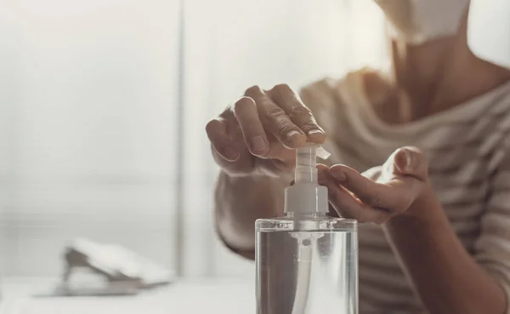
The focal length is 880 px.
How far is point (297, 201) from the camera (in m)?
0.678
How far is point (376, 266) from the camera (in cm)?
101.3
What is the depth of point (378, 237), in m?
0.995
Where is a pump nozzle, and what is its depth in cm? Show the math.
Pixel: (306, 185)
Opposite edges: (305, 213), (308, 144)
Apparent size = √((308 − 305)² + (213 − 144)²) = 69 px
Real size ≈ 5.3 cm
Distance from the camera = focal length × real size / apparent size = 880 × 5.3 / 69 = 67.6 cm
